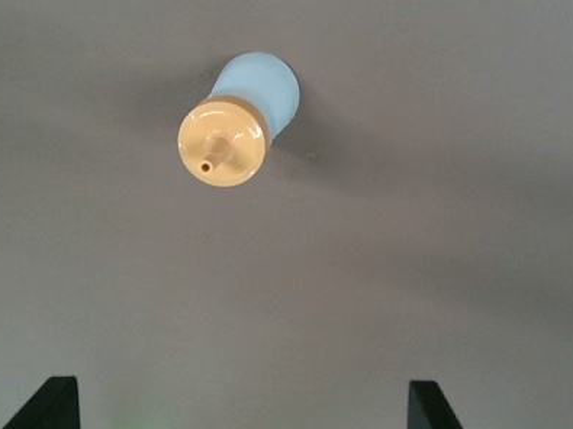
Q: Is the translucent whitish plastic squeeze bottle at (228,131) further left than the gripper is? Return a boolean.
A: True
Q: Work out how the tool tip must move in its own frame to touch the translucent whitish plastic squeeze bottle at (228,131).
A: Left by 0.020 m, up by 0.073 m, forward by 0.172 m
